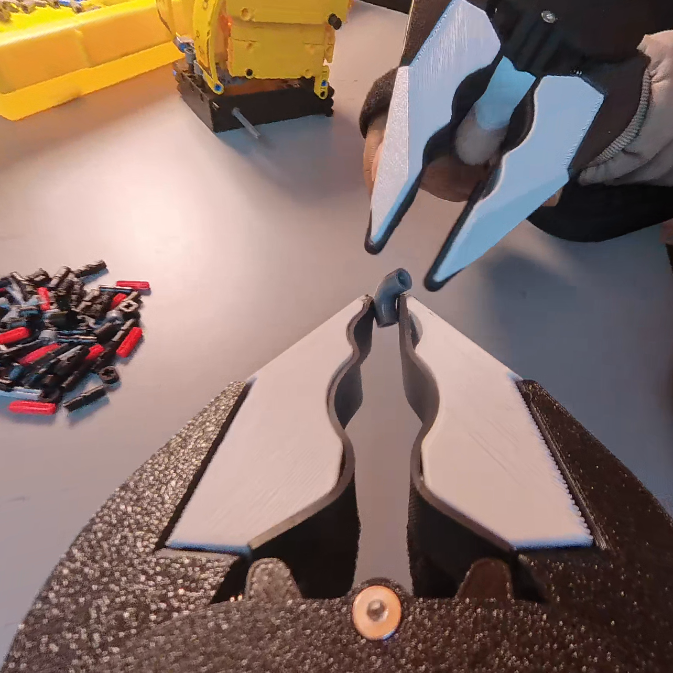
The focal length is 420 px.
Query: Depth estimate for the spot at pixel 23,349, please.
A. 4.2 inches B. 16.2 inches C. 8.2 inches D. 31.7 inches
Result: C
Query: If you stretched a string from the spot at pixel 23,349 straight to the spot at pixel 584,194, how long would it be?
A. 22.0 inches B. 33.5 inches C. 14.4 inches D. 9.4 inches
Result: C
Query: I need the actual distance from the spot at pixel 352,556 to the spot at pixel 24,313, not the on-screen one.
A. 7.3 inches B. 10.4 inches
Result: A
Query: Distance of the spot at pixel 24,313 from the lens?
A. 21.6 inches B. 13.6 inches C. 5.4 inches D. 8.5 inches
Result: D
